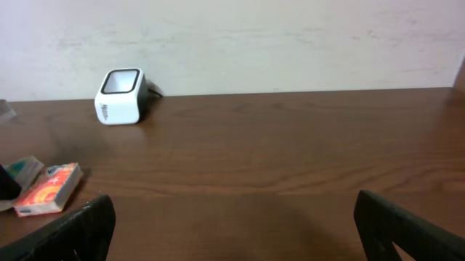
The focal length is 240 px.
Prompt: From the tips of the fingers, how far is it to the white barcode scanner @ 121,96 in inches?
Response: 17.6 inches

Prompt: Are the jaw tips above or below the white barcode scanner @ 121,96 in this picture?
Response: below

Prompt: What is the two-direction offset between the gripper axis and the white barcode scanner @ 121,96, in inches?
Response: 8.7 inches to the left / 2.6 inches down

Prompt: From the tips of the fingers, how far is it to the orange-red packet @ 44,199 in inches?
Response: 12.0 inches

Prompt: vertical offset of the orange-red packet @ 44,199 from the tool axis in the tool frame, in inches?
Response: 5.0 inches down

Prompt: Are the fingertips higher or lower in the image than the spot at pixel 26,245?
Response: higher

